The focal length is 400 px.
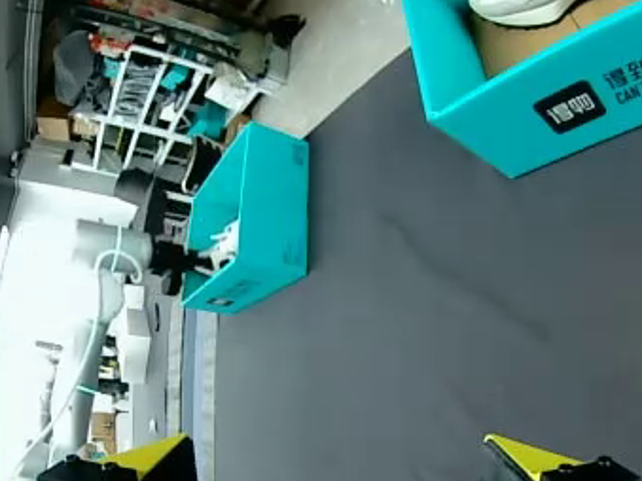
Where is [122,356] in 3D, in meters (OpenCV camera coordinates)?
(-1.172, 0.640, 2.047)

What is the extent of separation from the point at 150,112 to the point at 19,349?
302.0 centimetres

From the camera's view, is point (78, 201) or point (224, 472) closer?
point (224, 472)

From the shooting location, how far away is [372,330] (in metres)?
0.53

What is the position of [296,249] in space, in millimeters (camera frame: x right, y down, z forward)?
(-44, 15, 719)

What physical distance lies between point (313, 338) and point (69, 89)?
3.68 meters

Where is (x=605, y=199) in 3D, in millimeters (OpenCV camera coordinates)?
(261, -48, 301)

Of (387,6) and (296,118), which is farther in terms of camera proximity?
(296,118)

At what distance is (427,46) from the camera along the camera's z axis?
0.37m

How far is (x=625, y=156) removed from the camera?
11.36 inches

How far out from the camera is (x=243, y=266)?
66.6cm

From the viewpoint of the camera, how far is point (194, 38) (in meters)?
2.95

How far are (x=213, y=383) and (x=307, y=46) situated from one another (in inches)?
115.30

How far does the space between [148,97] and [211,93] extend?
646 millimetres

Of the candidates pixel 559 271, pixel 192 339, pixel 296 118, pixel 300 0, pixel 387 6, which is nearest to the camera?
pixel 559 271

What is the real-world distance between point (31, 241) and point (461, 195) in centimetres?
510.3

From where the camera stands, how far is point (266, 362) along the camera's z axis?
2.558ft

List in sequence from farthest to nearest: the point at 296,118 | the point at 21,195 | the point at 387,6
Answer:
1. the point at 21,195
2. the point at 296,118
3. the point at 387,6

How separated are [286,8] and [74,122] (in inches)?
109.54

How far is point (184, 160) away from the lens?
454.6 cm

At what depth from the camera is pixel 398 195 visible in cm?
55.3

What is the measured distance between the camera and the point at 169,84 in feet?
11.06

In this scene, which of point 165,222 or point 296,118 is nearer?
point 296,118
